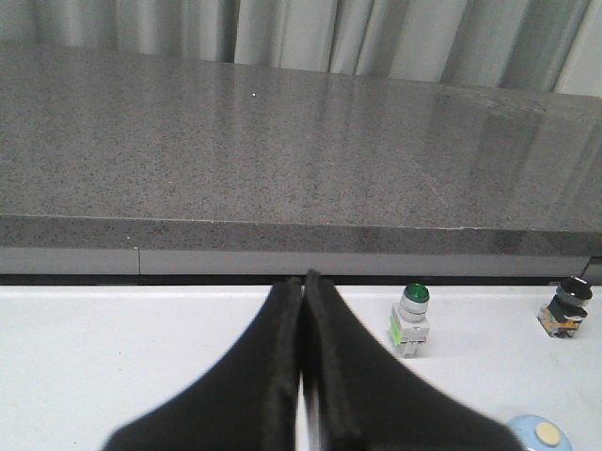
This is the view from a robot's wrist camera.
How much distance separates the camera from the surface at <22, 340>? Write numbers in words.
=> Forty-four centimetres
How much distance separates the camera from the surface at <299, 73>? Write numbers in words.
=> One hundred centimetres
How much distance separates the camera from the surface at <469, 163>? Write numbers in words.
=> Seventy-one centimetres
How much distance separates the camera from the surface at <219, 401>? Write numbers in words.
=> Six centimetres
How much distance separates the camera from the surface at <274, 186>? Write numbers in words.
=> Fifty-seven centimetres
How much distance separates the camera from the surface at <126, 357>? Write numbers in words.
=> Forty-four centimetres
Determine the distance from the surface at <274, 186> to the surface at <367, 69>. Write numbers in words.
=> Sixty-four centimetres
